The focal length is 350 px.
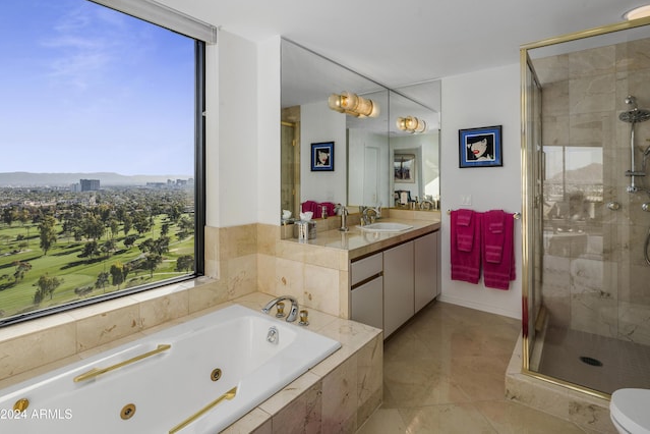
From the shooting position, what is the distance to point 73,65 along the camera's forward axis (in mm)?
1866

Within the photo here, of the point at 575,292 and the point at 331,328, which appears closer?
the point at 331,328

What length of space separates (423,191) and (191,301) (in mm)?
2562

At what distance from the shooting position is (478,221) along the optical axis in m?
3.30

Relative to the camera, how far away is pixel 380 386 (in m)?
2.03

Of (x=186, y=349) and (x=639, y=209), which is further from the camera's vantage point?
(x=639, y=209)

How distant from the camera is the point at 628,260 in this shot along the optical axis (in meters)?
2.36

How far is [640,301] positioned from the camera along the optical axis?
2346 mm

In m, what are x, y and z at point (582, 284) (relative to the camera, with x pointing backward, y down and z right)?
(-2.49, 0.48, 1.84)

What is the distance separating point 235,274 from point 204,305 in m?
0.31

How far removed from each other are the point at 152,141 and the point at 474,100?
288 centimetres

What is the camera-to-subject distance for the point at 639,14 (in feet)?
7.18

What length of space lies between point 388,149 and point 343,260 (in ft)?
6.64

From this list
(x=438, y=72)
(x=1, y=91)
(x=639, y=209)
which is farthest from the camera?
(x=438, y=72)

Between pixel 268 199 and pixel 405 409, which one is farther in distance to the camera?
pixel 268 199

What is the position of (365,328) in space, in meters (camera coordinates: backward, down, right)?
(-2.07, 0.66, 0.24)

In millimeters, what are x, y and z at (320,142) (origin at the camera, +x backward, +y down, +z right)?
(-3020, -648, -35)

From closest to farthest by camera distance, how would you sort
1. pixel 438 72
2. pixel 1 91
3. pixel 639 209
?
pixel 1 91 < pixel 639 209 < pixel 438 72

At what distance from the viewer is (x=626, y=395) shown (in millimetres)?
1483

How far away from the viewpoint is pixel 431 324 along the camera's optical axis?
316cm

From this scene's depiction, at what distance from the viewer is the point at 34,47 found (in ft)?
5.73

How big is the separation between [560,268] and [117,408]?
9.34 feet

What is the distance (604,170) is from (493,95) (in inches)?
50.1
